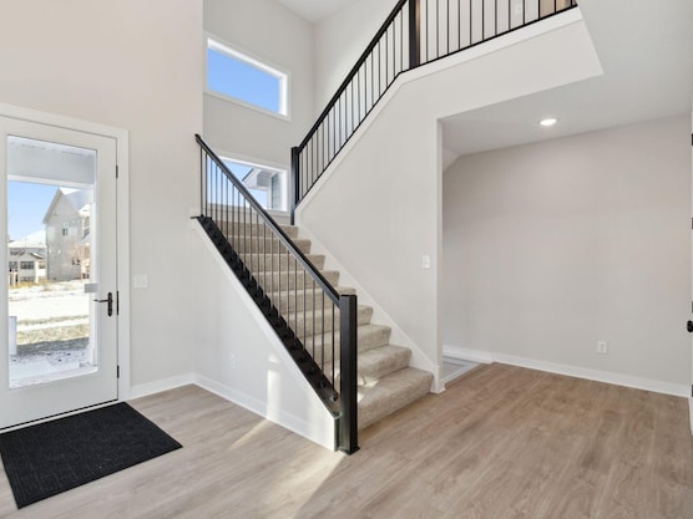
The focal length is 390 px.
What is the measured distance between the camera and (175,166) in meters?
3.92

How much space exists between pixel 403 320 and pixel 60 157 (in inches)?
135

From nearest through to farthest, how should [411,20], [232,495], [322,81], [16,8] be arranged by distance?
[232,495]
[16,8]
[411,20]
[322,81]

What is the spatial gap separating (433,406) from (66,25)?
4507mm

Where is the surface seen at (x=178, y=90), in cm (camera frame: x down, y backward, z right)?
(-173, -393, -171)

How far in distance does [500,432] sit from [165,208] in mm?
3607

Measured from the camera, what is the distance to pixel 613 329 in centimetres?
406

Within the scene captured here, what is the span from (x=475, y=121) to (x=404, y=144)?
71 centimetres

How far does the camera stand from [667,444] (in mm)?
2789

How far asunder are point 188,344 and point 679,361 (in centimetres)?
481

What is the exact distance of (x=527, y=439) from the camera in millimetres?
2875

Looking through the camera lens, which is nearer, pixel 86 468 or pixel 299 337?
pixel 86 468

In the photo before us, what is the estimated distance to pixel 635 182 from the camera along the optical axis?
12.9 feet

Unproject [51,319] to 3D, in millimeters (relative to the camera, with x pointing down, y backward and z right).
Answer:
(489, -3153, -2415)

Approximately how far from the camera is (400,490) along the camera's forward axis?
2.26m

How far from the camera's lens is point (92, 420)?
3.13 metres

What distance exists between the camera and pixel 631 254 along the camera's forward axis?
12.9 feet

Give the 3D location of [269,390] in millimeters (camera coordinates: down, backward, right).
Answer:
(1057, -3142, -621)

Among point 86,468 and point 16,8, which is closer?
point 86,468

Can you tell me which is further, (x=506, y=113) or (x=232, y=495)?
(x=506, y=113)

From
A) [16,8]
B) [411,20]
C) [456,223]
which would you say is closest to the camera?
[16,8]

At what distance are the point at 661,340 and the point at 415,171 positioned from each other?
2.89 metres

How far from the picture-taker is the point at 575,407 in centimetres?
345
